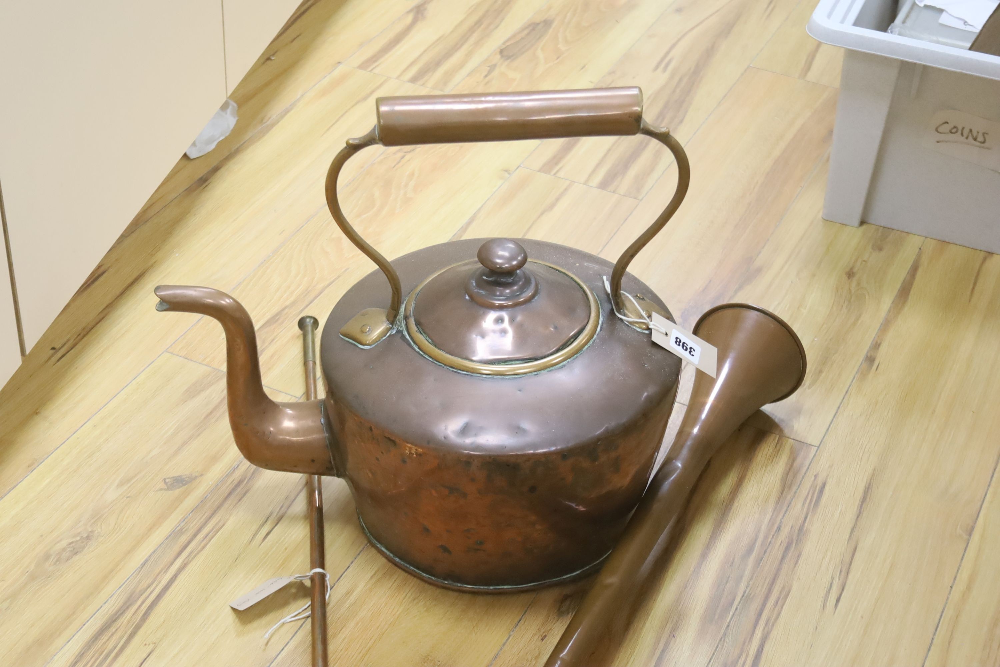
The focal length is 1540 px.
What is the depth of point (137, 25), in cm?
122.5
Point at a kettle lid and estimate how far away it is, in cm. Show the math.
Pixel: (502, 313)
Endpoints: (404, 315), (598, 311)
Size in pixels = √((598 - 404)² + (315 - 311)²) = 194 px
True size ≈ 11.9 cm
Distance from the camera = focal length · true size / size in pixels = 1540 · 11.9 / 194 = 94.5 cm
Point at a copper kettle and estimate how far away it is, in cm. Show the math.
Pixel: (475, 372)
Endpoints: (431, 580), (539, 92)
Size in pixels = √((539 - 431)² + (580 - 92)²) = 500 px
True size ≈ 30.5 cm
Distance from the camera = focal length · true size / size in pixels = 1540 · 30.5 / 500 = 93.9 cm
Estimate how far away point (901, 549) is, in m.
1.064
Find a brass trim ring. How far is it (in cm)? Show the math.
Pixel: (503, 367)
Endpoints: (409, 337), (595, 333)
Size in pixels = √((595 - 409)² + (337 - 333)²) = 186 px
True size ≈ 11.3 cm
Distance from the camera = focal length · true size / size in pixels = 1540 · 11.3 / 186 = 93.6 cm
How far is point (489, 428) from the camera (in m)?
0.907
